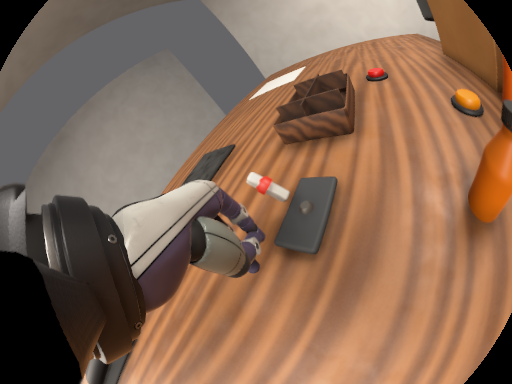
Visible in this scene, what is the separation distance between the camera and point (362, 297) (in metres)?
0.117

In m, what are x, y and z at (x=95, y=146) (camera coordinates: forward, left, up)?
(2.309, 3.302, 0.936)

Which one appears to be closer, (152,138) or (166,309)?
(166,309)

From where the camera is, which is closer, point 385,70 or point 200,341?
point 200,341

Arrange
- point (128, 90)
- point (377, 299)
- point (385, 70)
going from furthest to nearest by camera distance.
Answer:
point (128, 90) > point (385, 70) > point (377, 299)

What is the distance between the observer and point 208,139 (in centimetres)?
87.5

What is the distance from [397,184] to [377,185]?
28 millimetres

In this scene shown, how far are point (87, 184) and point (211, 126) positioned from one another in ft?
11.450

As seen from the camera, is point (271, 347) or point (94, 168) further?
point (94, 168)

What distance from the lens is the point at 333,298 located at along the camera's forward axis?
0.440ft

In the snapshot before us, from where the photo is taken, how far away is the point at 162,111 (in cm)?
337.0

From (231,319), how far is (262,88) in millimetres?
1224

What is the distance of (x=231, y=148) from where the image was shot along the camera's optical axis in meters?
0.523

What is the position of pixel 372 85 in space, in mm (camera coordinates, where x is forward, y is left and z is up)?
(322, -316, 289)

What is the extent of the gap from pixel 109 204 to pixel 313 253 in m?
3.936

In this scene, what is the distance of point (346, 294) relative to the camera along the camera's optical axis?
0.129 meters

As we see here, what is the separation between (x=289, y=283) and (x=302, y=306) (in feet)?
0.107

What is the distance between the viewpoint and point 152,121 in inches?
126.82

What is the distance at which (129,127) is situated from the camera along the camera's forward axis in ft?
9.311

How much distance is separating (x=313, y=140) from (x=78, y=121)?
4.337m

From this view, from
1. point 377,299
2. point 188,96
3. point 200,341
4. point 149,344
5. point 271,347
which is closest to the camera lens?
point 377,299

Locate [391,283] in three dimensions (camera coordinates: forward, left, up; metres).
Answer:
(0.107, -0.127, -0.086)

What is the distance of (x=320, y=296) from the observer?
14.3cm
